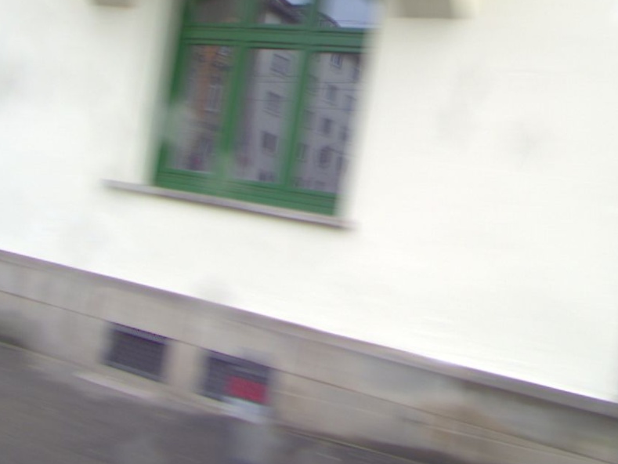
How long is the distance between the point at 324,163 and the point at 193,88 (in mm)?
1457

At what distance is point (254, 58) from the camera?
650 centimetres

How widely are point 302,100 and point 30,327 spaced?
116 inches

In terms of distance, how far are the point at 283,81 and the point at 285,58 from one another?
0.18 meters

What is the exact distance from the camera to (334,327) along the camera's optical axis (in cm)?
533

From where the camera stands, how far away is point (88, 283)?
6442mm

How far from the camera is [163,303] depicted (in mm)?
5995

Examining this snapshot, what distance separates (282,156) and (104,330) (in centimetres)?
196

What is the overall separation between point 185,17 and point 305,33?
1195 millimetres

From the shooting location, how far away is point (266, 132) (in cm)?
671

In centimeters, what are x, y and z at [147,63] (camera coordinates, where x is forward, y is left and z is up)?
(653, 131, 134)

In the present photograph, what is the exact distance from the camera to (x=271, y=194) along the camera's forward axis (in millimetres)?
6029

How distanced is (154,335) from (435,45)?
2943 millimetres

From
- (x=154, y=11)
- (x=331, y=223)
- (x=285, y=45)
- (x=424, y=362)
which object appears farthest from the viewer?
(x=154, y=11)

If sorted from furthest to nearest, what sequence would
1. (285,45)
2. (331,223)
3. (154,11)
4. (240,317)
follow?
(154,11)
(285,45)
(240,317)
(331,223)

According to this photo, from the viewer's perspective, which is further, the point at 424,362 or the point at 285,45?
the point at 285,45

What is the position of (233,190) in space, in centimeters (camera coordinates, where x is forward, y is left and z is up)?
(621, 58, 32)

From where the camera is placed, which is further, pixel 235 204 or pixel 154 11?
pixel 154 11

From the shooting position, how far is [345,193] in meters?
6.21

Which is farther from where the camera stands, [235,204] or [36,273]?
[36,273]

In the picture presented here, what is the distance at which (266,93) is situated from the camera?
6697 millimetres

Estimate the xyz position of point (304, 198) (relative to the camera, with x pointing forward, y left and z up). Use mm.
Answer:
(5887, 22, 244)

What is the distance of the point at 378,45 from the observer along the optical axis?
5.36 metres
